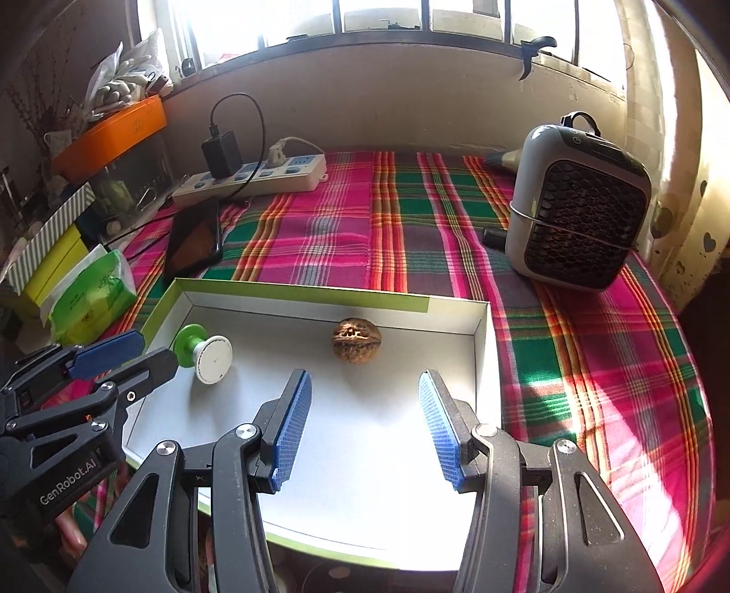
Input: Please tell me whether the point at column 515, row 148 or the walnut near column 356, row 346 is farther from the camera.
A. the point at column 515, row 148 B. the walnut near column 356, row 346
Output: A
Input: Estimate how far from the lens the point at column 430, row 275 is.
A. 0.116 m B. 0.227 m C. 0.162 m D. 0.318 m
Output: B
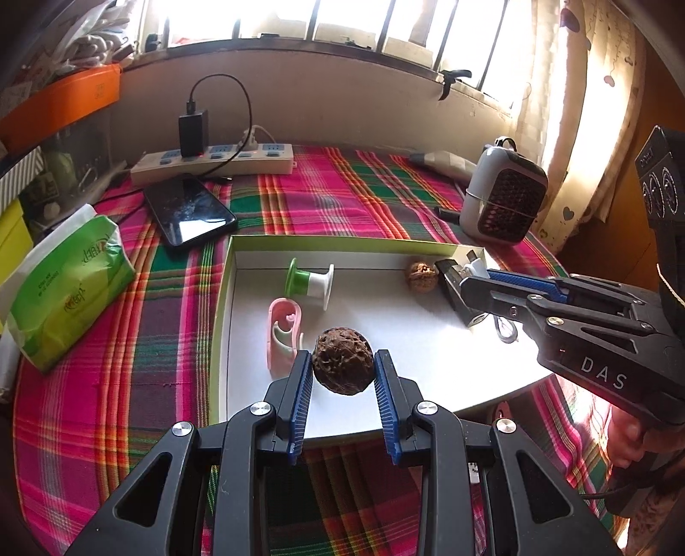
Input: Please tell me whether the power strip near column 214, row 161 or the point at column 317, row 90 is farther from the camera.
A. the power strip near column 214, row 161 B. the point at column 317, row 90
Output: B
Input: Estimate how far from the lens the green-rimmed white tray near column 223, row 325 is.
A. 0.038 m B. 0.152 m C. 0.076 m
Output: B
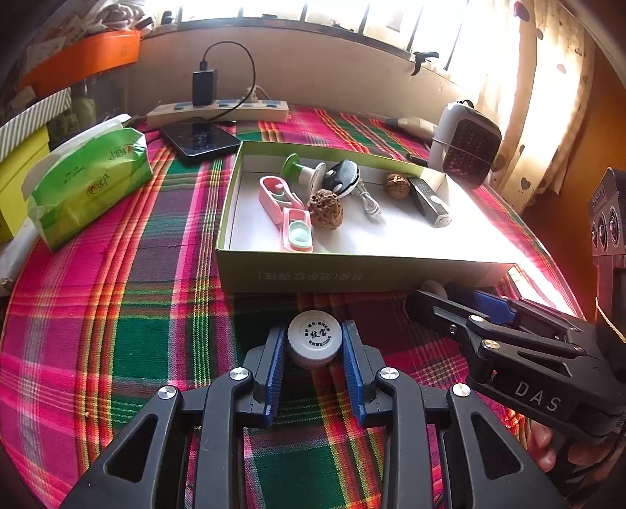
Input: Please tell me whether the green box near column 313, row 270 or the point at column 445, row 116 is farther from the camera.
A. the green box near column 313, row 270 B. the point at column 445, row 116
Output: B
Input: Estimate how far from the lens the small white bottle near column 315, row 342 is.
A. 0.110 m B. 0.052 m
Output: A
